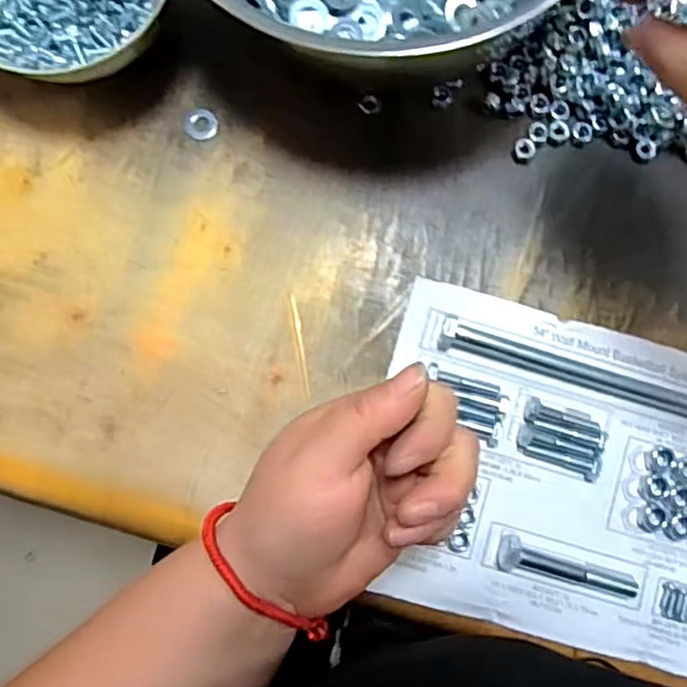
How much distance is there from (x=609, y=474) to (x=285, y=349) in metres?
0.211

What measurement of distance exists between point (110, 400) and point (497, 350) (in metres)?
0.234

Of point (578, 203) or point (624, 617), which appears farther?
point (578, 203)

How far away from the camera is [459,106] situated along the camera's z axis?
40.1 cm

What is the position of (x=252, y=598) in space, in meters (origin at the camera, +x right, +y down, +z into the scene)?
(-0.035, 0.102, 0.247)

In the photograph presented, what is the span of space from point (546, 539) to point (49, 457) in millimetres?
292

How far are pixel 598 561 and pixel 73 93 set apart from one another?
42.8cm

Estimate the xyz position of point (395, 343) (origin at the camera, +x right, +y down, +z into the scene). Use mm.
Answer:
(33, 1, 378)

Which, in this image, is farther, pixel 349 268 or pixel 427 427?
pixel 349 268

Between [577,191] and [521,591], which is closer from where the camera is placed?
[521,591]

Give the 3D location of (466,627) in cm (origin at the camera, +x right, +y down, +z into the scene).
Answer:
(7.4, 16.8, 35.6)

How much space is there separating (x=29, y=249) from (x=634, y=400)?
377 millimetres

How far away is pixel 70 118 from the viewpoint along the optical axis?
0.408m

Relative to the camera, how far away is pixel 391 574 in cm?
35.5

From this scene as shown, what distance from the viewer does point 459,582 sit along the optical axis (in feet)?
1.165

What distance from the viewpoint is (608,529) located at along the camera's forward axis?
1.176ft

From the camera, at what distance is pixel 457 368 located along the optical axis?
37.3 centimetres

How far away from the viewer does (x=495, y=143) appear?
0.399 m

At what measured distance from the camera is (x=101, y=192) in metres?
0.401

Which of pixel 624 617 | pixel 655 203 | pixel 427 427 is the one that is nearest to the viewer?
pixel 427 427

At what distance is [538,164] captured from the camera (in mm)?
396

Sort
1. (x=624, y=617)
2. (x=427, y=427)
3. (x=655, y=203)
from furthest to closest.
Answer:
(x=655, y=203)
(x=624, y=617)
(x=427, y=427)

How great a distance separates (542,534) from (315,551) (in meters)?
0.179
